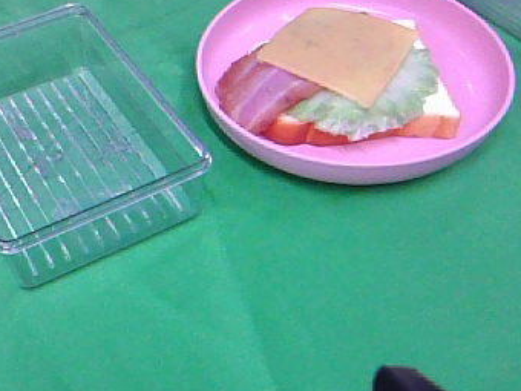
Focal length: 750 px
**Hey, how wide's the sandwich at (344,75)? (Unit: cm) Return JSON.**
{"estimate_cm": 14.5}

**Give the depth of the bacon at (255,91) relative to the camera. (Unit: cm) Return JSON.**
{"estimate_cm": 50.4}

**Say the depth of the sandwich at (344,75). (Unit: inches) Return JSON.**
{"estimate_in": 19.8}

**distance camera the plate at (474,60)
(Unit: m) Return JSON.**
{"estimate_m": 0.533}

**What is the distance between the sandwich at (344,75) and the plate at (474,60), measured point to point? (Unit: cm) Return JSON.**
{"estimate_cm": 10.3}

